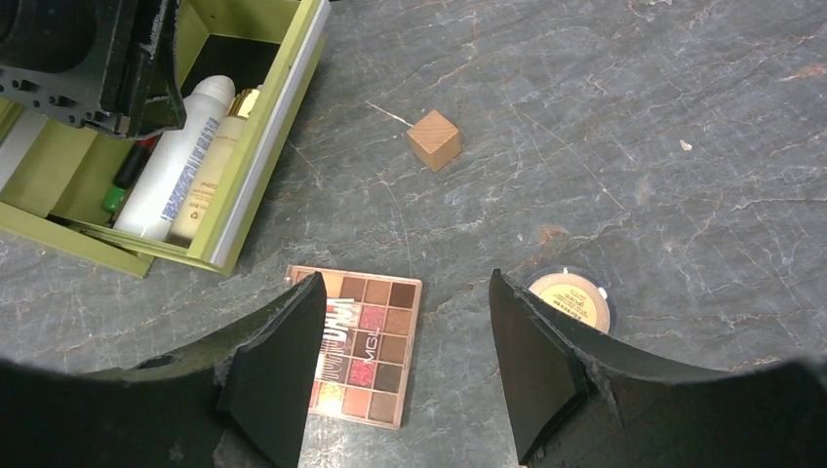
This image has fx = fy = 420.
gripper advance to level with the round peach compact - 5.6 cm.
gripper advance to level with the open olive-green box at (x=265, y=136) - 16.9 cm.
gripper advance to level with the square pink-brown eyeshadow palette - 4.8 cm.
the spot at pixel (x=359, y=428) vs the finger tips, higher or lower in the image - Lower.
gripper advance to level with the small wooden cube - 17.9 cm.
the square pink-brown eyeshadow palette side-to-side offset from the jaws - 3.0 cm left.
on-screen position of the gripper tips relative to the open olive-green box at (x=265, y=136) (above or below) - Below.
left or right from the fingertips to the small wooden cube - Right.
